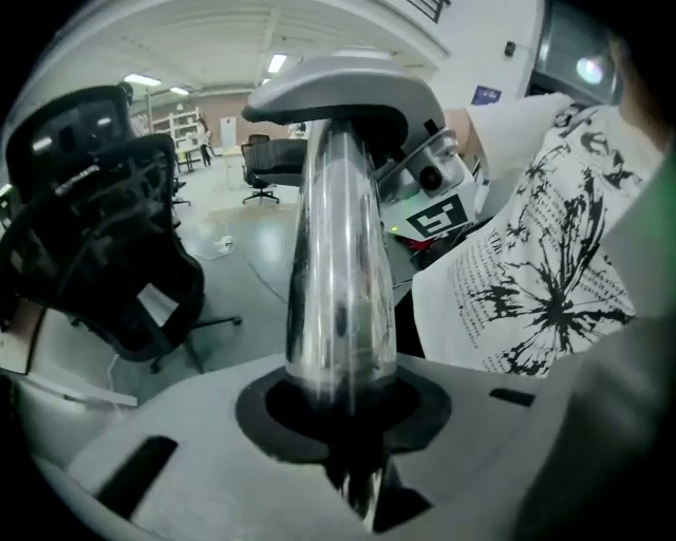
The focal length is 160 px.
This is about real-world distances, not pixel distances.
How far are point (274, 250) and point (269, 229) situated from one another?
388 mm

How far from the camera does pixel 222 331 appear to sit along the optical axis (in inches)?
35.35

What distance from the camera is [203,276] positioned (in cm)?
59.0

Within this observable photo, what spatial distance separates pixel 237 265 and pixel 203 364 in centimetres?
83.7

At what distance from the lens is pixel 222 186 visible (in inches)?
113.65

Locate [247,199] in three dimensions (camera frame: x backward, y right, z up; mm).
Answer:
(-2535, -1641, 1275)

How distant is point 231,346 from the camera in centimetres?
85.8

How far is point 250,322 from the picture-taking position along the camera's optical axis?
3.277 ft

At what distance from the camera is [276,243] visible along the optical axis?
1.599 meters

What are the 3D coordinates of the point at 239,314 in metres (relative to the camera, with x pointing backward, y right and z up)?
(-1.010, -0.705, -0.323)

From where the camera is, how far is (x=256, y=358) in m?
0.856

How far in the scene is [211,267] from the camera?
119.7cm

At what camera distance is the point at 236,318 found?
93.6 cm

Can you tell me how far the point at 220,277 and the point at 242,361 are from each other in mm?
730

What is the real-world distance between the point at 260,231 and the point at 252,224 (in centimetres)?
18.4

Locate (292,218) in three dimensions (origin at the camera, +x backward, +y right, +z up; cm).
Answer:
(-202.5, -61.3, 68.1)
